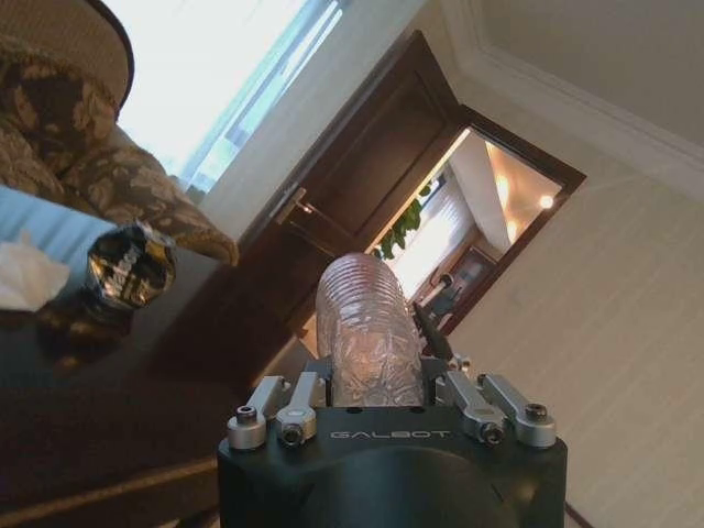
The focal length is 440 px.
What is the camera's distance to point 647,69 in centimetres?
203.7

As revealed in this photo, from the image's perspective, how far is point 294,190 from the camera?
2.303 m

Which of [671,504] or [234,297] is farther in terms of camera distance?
[671,504]

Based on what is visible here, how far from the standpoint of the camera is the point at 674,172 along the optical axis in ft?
7.364

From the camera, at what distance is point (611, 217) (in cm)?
232.4

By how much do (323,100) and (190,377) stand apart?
2.131 meters

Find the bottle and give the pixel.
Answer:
(369, 329)

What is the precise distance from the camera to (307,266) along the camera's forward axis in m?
2.680

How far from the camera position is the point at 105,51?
5.220ft

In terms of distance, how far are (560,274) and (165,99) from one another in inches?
97.69

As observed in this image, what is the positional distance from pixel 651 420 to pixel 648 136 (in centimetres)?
148.1

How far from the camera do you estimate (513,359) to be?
2.355 m

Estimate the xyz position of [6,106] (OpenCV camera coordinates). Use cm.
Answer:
(-104.4, -49.0, 129.0)

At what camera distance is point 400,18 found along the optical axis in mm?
2267

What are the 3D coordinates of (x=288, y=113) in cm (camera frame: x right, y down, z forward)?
(-36.8, -88.2, 245.1)

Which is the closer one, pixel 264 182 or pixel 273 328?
pixel 273 328

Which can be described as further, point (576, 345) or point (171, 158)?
point (171, 158)

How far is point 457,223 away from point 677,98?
97.07 inches
